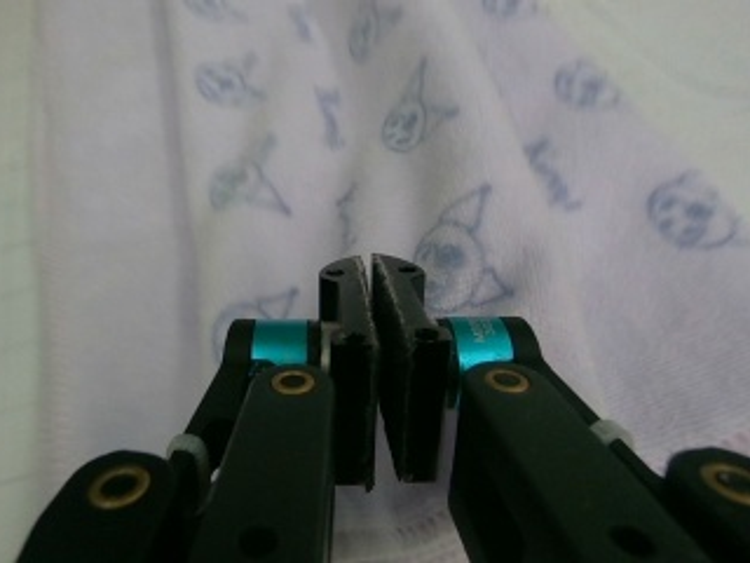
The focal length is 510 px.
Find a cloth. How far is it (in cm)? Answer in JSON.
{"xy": [275, 137], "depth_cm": 18.5}
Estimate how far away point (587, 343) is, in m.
0.119
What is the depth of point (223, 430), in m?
0.074
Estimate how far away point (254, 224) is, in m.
0.163
